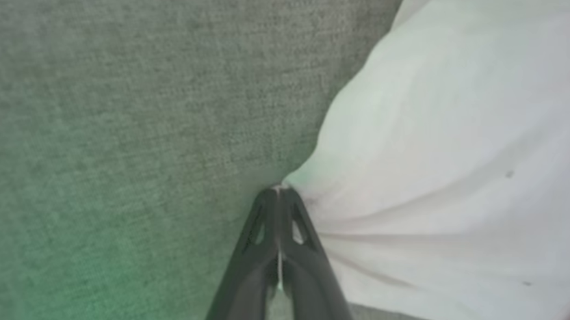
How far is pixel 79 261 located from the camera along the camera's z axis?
8.2cm

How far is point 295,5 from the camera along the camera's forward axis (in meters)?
0.08

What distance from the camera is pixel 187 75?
7.6 centimetres

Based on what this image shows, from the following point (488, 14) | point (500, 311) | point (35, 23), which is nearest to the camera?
point (35, 23)

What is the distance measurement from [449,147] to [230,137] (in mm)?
63

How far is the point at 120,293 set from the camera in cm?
8.6

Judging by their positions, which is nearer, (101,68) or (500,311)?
(101,68)

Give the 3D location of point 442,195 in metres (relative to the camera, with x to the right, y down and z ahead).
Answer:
(0.047, 0.010, 0.100)

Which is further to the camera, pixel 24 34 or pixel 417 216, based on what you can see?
pixel 417 216

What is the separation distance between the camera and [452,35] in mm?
89

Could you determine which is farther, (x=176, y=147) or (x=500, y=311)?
(x=500, y=311)

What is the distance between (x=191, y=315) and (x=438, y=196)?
0.255 feet

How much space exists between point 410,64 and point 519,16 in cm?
3.7

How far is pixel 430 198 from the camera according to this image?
3.90 inches

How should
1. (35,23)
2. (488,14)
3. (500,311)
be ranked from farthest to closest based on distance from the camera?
(500,311), (488,14), (35,23)

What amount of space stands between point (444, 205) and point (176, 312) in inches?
3.22

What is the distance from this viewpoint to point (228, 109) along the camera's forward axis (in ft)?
0.26

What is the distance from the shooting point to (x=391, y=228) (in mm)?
99

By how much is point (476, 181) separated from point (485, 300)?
0.05 m

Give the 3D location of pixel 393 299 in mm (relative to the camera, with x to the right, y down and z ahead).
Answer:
(35, 45, 110)

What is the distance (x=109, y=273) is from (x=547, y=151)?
0.441 ft

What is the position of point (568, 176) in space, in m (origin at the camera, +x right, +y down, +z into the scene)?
(0.096, 0.006, 0.111)

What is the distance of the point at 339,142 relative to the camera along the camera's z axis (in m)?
0.09
